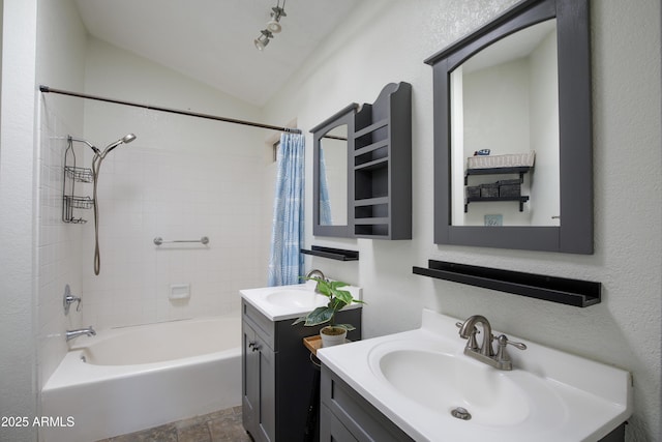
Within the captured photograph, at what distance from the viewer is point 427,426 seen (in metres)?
0.61

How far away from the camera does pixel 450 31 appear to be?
3.79 ft

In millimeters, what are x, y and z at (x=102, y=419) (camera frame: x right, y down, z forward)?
(-1347, 1173, 1718)

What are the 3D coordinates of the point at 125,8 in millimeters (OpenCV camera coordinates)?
(-1526, -1576, 2162)

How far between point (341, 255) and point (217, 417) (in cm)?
142

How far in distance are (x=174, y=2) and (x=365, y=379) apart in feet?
8.41

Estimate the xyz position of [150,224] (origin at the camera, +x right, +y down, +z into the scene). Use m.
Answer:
(-1.68, 0.03, 2.71)

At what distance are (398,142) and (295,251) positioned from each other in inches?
47.4

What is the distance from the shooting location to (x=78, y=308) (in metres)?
2.30

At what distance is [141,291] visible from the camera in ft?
8.74

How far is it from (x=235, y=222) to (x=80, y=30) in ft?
6.48

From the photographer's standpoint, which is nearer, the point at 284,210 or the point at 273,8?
the point at 273,8

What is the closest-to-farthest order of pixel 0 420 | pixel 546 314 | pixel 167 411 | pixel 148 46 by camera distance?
pixel 546 314, pixel 0 420, pixel 167 411, pixel 148 46

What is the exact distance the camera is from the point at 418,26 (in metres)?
1.29

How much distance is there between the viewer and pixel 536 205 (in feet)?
2.84

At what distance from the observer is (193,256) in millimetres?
2885

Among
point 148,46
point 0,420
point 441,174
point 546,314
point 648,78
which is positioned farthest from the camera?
point 148,46

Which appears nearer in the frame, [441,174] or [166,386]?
[441,174]

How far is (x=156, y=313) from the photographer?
272 cm

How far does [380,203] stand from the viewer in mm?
1380

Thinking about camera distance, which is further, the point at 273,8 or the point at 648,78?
the point at 273,8

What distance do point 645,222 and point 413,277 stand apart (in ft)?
2.53

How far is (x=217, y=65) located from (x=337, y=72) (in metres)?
1.38
